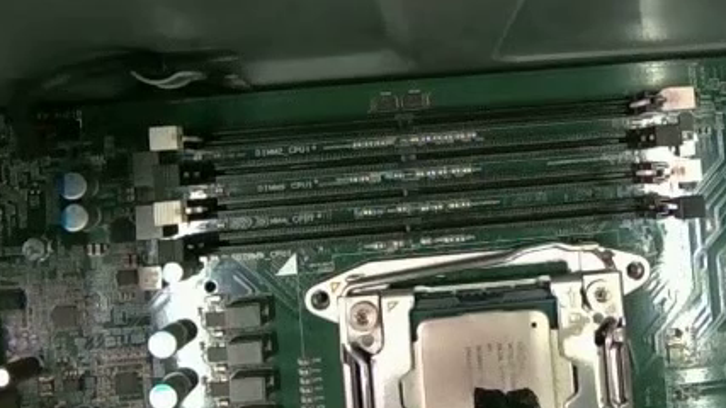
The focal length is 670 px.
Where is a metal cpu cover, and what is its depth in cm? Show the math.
Location: (415, 362)
Edge pixels: (348, 400), (629, 376)
Size in pixels = √((629 − 348)² + (400 − 376)²) = 282 px
Physical size ≈ 8.2 cm
Depth = focal length × physical size ÷ size in pixels = 670 × 8.2 ÷ 282 = 19.5 cm
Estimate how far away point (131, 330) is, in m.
0.196
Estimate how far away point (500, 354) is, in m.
0.192
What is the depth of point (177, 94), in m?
0.196
